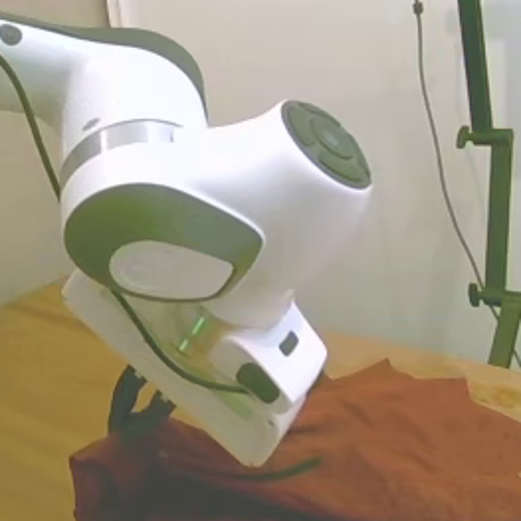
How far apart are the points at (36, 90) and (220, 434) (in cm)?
28.2
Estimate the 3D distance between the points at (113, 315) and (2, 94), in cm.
19.1
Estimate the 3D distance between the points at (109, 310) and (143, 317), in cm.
2.9
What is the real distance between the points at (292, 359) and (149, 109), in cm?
19.9
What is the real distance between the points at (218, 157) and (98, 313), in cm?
21.6
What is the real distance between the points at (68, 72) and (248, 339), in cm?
20.7
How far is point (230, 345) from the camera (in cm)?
50.5
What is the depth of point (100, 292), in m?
0.582
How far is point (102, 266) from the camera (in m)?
0.431
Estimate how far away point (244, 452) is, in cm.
56.6
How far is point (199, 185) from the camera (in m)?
0.422
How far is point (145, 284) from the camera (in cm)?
44.0
